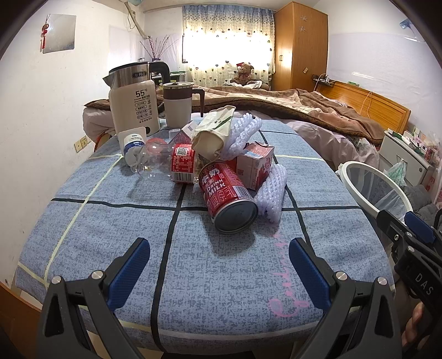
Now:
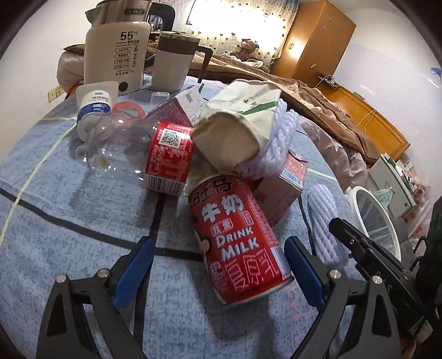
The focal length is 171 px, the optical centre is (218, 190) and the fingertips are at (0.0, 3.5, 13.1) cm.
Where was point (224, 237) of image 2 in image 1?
[209, 186]
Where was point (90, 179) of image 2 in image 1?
[139, 183]
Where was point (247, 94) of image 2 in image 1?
[216, 118]
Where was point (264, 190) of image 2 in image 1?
[240, 167]
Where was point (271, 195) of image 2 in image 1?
[245, 168]
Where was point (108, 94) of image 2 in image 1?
[140, 135]
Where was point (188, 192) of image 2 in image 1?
[197, 178]
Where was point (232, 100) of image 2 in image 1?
[208, 124]
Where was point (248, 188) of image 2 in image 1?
[226, 165]
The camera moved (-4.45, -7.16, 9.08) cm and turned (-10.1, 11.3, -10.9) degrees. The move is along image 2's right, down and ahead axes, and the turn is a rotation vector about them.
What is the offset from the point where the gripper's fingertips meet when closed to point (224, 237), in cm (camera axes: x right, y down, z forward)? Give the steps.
Same point in image 1: (209, 186)
Lens distortion: small
Without the rotation = (209, 186) rotated by (10.1, -11.3, 10.9) degrees = (178, 150)
Shift in y = 150 - 237 = -87 px
Pixels from centre = 150 - 190 = -40 px
Depth = (focal length * move down - pixels from centre * move ahead) / shift = (171 * (-7.16) - (-40) * 9.08) / (-87) = (-1224.36 - (-363.2)) / (-87) = -861.16 / (-87) = 9.9 cm
Right of the camera = (x - centre x) * depth / focal length = (224 - 218) * 9.9 / 171 = 0.3 cm
Down from the camera = (y - centre y) * depth / focal length = (237 - 190) * 9.9 / 171 = 2.7 cm
From the fingertips = (right, down, depth) - fingertips = (0.3, 2.7, 9.9) - (0.0, 3.5, 13.1) = (0.3, -0.8, -3.2) cm
If I closed now, would that point be between the fingertips? maybe
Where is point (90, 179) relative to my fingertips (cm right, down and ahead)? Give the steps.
Same point in image 1: (139, 183)
Lens distortion: large, but it mostly cancels out here
Without the rotation = (139, 183) rotated by (10.1, -11.3, 10.9) degrees = (96, 129)
Shift in y = 129 - 179 = -50 px
Pixels from centre = 129 - 190 = -61 px
Depth = (focal length * move down - pixels from centre * move ahead) / shift = (171 * (-7.16) - (-61) * 9.08) / (-50) = (-1224.36 - (-553.88)) / (-50) = -670.48 / (-50) = 13.4 cm
Right of the camera ≈ -12.7 cm
Down from the camera ≈ -1.1 cm
From the fingertips = (right, down, depth) - fingertips = (-12.7, -1.1, 13.4) - (0.0, 3.5, 13.1) = (-12.7, -4.6, 0.3) cm
If I closed now, would that point be between the fingertips? no
